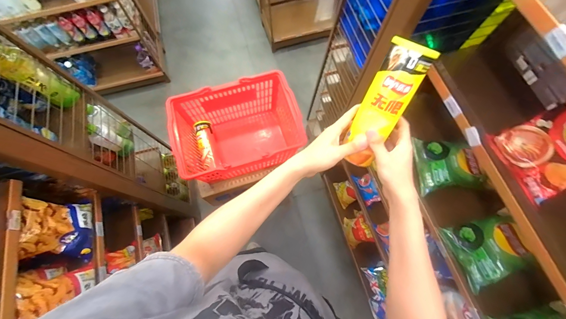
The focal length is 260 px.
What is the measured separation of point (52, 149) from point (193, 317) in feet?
2.073

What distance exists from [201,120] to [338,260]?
1.149m

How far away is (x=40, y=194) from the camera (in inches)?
29.07

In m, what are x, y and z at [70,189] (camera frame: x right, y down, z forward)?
(-0.637, 0.090, 0.790)

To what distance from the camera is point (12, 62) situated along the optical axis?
23.24 inches

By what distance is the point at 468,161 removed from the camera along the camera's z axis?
73.5 cm

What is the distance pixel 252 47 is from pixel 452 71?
181.4cm

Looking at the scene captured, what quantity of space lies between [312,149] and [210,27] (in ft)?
7.239

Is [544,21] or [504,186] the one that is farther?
[504,186]

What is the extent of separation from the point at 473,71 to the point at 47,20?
1.960 meters

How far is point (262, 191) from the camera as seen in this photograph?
45.1 centimetres

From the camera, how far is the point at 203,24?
7.364 feet

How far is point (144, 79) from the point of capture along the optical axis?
185.1 cm

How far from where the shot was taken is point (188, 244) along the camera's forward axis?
0.417 m

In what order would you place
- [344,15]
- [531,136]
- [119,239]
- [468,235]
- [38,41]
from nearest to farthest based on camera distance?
[531,136], [468,235], [344,15], [119,239], [38,41]

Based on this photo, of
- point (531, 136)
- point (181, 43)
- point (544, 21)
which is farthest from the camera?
point (181, 43)

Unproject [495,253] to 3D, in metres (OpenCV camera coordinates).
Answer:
(0.536, 0.237, 0.664)

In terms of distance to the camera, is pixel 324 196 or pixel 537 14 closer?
pixel 537 14

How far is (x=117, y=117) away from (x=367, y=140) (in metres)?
0.875

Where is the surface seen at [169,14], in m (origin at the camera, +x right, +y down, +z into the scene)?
(-0.917, -1.166, 2.116)

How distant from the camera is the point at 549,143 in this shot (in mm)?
507

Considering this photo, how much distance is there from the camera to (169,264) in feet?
1.162
